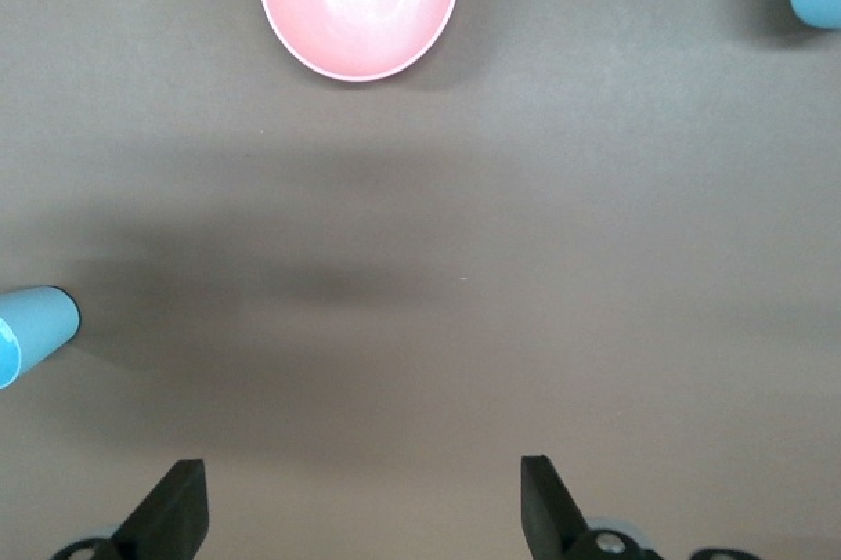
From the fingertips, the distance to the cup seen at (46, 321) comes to 43 cm.
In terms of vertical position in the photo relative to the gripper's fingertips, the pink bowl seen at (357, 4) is further up.
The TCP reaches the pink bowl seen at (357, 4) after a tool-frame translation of 2 cm to the left, 23 cm up and 26 cm forward.
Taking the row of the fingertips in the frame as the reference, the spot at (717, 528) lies below it.
